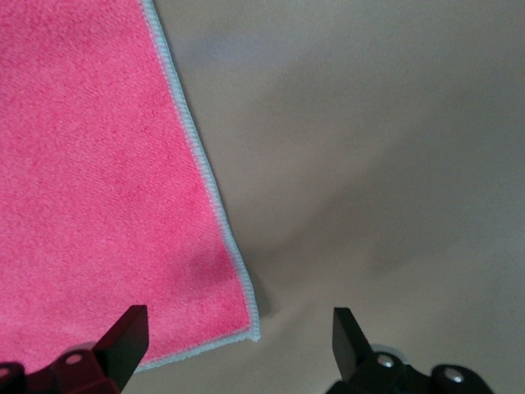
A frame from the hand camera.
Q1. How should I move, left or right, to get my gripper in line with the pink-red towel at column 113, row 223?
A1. Left

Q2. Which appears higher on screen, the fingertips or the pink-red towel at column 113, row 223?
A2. The pink-red towel at column 113, row 223

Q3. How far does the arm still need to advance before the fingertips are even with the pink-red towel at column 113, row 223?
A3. About 0.013 m

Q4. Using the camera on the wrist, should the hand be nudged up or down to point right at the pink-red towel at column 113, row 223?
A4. Up

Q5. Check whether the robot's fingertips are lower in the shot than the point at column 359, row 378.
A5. No

